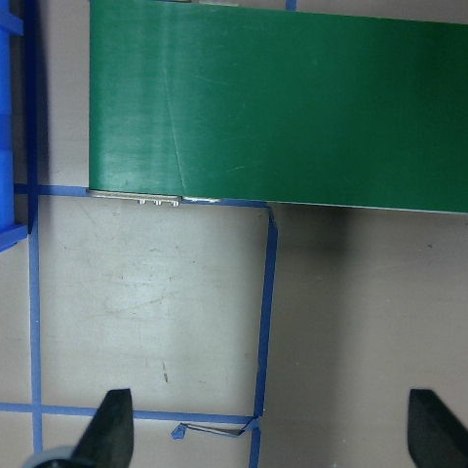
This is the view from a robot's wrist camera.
Q1. Does the glossy green conveyor belt sit on the left-hand side of the gripper in this picture?
A1. Yep

Q2. The glossy green conveyor belt: still ahead of the fingertips after they advance 300 mm in the direction they face?
A2. Nope

Q3. Should the arm shift up or down, in the image from its camera, to be aimed at the glossy green conveyor belt? Use a full sentence.
A3. In the wrist camera frame, the gripper points at the glossy green conveyor belt by going up.

